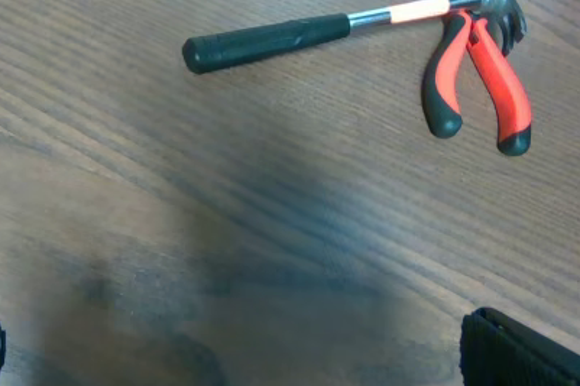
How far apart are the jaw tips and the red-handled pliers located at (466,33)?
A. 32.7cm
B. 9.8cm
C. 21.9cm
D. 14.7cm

C. 21.9cm

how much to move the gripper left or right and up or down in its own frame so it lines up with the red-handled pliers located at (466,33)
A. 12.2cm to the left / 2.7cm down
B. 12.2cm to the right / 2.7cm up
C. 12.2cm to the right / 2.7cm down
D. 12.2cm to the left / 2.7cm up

B. 12.2cm to the right / 2.7cm up

